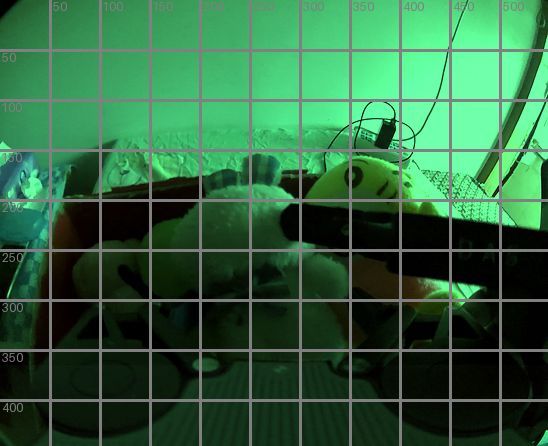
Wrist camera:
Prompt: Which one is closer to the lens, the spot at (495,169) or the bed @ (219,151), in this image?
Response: the bed @ (219,151)

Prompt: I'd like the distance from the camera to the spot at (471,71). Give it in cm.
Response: around 60.5 centimeters

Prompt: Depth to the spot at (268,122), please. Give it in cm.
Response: around 60.0 centimeters

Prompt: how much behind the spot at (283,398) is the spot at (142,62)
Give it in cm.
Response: around 33.8 centimeters

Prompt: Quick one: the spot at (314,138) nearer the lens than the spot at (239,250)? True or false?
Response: false

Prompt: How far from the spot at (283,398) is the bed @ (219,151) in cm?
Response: around 50.4 centimeters

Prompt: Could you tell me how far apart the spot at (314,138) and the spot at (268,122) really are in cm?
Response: around 12.2 centimeters

